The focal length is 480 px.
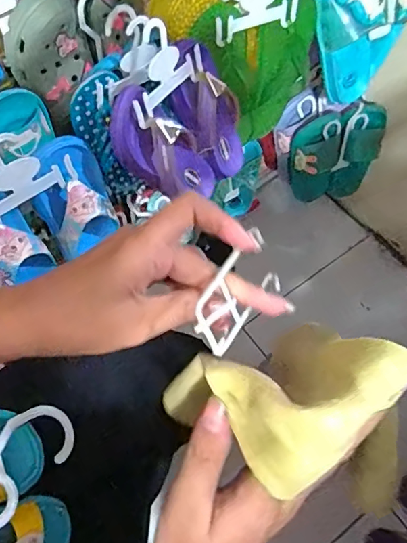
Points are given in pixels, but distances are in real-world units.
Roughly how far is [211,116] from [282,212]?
67.9 cm

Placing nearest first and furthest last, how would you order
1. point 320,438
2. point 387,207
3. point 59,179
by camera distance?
point 320,438 → point 59,179 → point 387,207

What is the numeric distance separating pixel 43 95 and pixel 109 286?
0.416 meters

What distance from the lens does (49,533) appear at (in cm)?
36.8

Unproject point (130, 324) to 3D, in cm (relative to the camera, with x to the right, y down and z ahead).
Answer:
(-3.8, 2.7, 24.5)

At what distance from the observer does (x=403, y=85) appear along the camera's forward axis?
2.953 ft

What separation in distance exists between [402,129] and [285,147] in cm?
22.2

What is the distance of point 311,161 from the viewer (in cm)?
89.4

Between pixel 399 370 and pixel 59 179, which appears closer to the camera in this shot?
pixel 399 370

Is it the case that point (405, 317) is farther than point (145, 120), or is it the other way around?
point (405, 317)

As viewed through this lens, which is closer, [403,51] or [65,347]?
[65,347]

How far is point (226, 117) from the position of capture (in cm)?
57.8

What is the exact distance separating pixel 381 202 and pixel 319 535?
2.246 feet

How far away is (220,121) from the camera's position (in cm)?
57.6

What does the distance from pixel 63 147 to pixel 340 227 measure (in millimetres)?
853

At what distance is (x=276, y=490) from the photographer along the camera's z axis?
22.0 centimetres

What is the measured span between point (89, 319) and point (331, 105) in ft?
2.692

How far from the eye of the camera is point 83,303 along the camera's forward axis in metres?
0.240

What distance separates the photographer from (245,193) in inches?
38.55

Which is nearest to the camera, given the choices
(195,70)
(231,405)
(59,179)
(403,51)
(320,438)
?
(320,438)

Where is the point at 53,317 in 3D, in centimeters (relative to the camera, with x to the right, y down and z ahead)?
(-7.8, 2.3, 24.0)

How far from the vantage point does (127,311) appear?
0.244 metres

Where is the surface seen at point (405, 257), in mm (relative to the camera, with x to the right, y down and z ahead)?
(442, -34, 1129)
